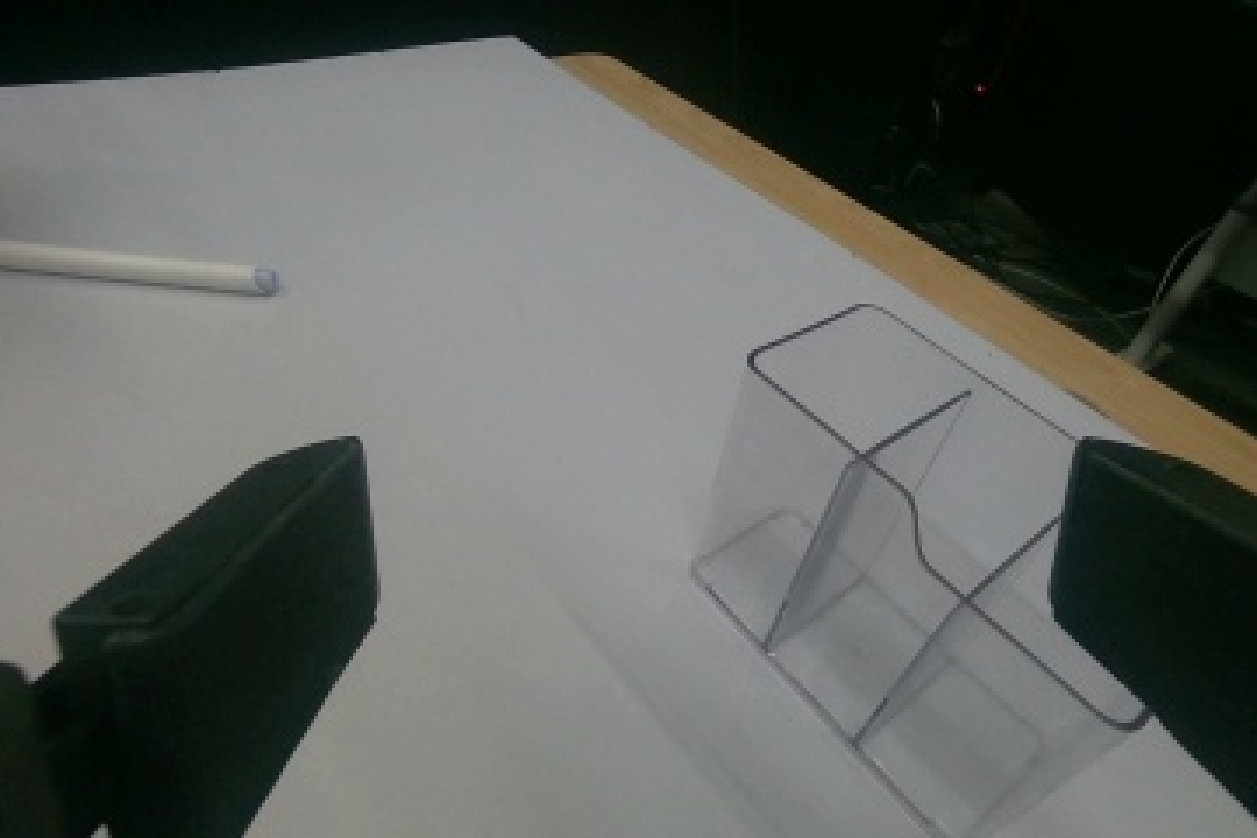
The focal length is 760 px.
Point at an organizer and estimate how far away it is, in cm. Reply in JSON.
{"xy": [888, 560], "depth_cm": 19.7}
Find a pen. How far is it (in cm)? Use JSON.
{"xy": [109, 263], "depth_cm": 35.5}
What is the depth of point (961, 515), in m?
0.246
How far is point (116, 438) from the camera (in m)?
0.291
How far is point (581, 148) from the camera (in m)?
0.538
